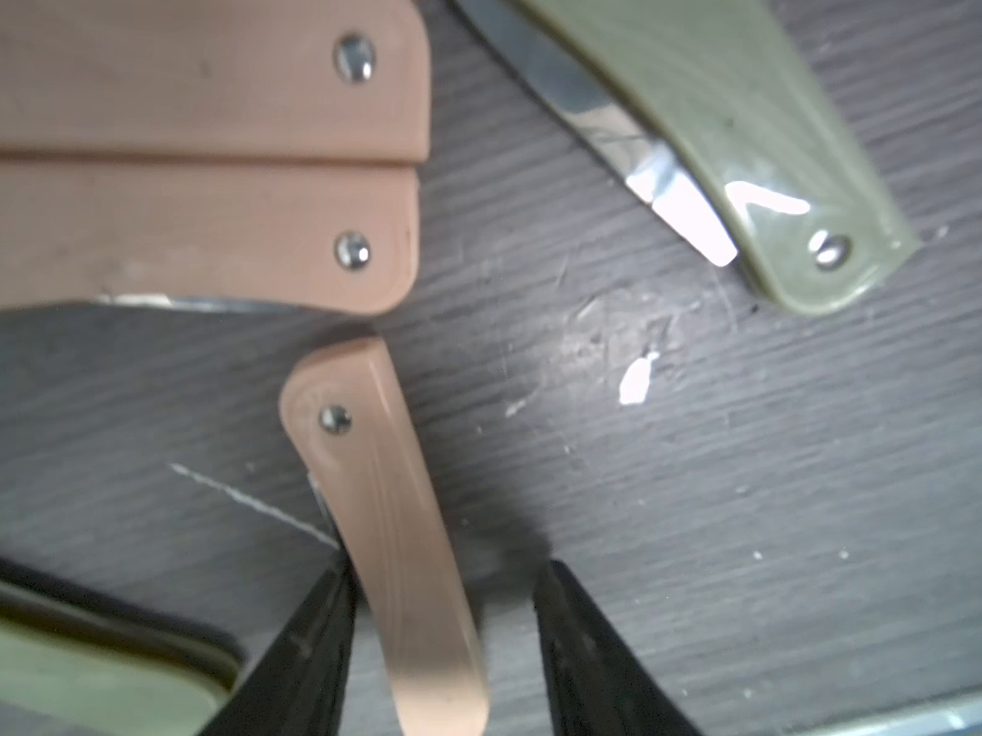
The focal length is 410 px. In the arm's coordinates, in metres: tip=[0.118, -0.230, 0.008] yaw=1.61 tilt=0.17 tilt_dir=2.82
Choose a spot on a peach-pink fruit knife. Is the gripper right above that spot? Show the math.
Peach-pink fruit knife: at (382, 509)
Spot straight below the gripper: (440, 586)
Error right in the picture: about -0.011 m
Error up in the picture: about 0.026 m
Picture right, in the arm's axes = (cos(yaw), sin(yaw)) = (cos(1.61), sin(1.61)) = (-0.039, 0.999)
Picture up, in the arm's axes = (-sin(yaw), cos(yaw)) = (-0.999, -0.039)
Move = error right * picture right + error up * picture up = -0.011 * (-0.039, 0.999) + 0.026 * (-0.999, -0.039) = (-0.026, -0.012) m
New position = tip + move = (0.118, -0.230) + (-0.026, -0.012) = (0.092, -0.242) m
Length of the move = sqrt((-0.026)^2 + (-0.012)^2) = 0.029 m
Lined up (within 0.02 m)? 0.029 >= 0.02, so no
